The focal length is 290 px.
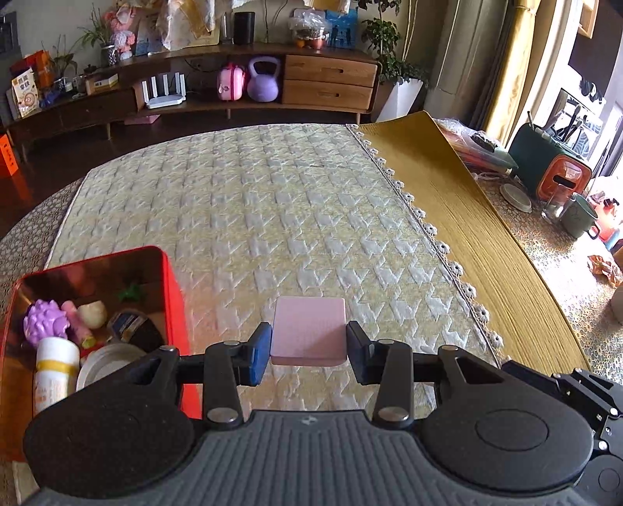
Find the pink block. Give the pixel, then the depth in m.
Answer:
[308, 330], 0.138 m

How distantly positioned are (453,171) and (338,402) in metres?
0.464

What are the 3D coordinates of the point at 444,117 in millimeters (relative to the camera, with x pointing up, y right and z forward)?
(865, 825, 1481)

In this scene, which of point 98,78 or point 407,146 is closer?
point 407,146

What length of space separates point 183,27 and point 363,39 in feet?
3.460

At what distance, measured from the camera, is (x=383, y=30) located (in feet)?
4.059

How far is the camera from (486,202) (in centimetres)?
44.6

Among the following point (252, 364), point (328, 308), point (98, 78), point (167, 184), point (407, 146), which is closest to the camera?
point (252, 364)

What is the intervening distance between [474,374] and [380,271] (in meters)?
0.251

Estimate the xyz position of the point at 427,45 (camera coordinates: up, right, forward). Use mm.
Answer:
(1301, 723, 1304)

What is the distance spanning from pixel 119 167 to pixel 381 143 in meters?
0.491

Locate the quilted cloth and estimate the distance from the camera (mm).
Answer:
[273, 202], 380 mm

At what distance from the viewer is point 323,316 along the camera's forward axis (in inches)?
5.60

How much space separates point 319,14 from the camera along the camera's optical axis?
47.63 inches

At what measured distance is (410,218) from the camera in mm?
392

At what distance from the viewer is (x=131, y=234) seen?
0.319 m

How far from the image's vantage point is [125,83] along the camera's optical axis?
1204 mm

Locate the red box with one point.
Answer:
(171,288)

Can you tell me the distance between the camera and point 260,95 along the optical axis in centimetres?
139.0

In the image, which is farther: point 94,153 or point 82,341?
point 94,153
